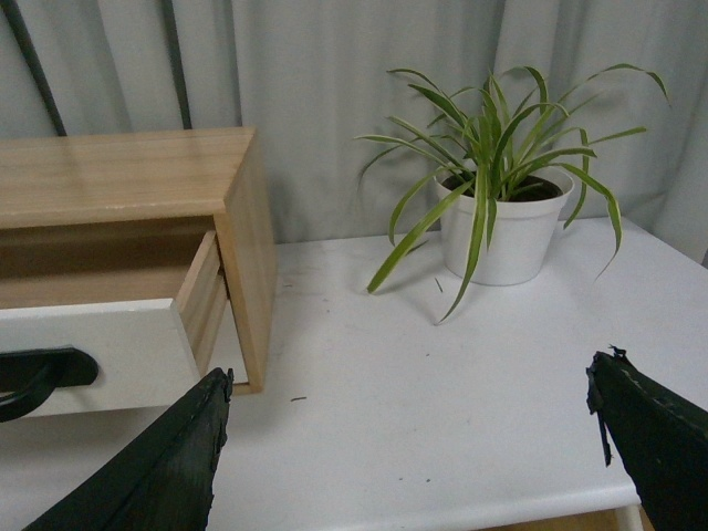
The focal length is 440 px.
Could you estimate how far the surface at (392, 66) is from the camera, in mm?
600 millimeters.
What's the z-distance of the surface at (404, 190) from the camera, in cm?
70.5 centimeters.
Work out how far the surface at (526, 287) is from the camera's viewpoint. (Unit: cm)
60.5 centimeters.
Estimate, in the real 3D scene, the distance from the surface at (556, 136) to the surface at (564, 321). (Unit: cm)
25.8 centimeters.
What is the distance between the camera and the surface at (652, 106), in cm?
65.0 centimeters.
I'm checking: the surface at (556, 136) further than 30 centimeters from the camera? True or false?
True.
